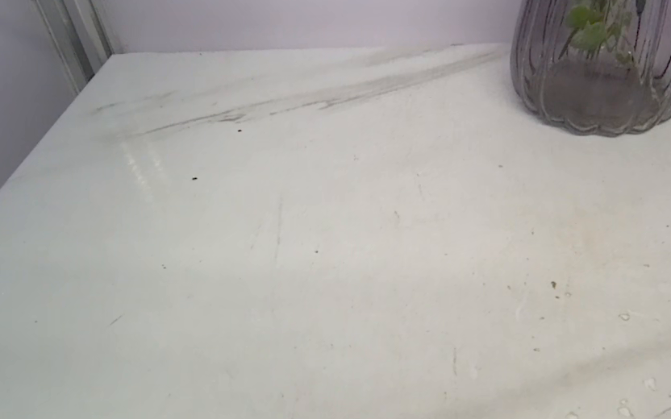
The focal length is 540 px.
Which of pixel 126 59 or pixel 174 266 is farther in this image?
pixel 126 59

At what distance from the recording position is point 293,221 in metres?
0.278

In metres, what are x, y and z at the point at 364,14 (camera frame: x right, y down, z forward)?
(0.024, -0.128, 0.414)

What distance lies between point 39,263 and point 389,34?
10.65 inches

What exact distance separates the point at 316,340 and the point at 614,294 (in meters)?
0.125

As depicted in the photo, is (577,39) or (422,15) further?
(422,15)

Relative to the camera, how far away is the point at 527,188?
0.895 ft

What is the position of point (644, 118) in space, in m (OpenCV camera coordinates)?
(0.167, -0.045, 0.286)

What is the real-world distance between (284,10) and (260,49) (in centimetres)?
3.4

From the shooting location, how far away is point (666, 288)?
212 mm

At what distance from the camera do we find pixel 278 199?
29.3cm

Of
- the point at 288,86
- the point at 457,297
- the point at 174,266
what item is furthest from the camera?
the point at 288,86

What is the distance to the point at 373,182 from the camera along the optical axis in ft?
0.963

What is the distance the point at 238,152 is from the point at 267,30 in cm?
13.9

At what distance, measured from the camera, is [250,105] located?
14.69 inches

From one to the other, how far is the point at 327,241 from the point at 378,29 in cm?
20.7

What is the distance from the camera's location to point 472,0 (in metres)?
0.395

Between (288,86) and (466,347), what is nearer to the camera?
(466,347)

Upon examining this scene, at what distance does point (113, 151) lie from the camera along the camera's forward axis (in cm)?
35.4

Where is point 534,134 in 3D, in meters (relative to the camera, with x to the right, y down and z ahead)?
(0.114, -0.039, 0.307)

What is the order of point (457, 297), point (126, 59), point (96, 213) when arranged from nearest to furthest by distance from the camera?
point (457, 297) < point (96, 213) < point (126, 59)

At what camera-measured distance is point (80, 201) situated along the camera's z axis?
1.043ft

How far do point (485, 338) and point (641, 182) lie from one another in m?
0.125
